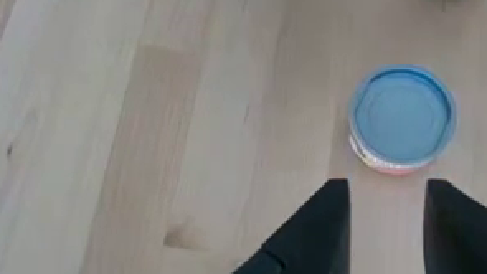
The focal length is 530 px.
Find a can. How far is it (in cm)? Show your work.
Location: (403, 121)
Opposite edges: (401, 66), (401, 174)
Size in pixels = 174 - 66 = 108 px
True size ~ 6.8 cm
Depth = focal length * true size / size in pixels = 530 * 6.8 / 108 = 33.4 cm
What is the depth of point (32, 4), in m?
0.375
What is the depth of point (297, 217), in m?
0.086
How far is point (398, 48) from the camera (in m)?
0.372
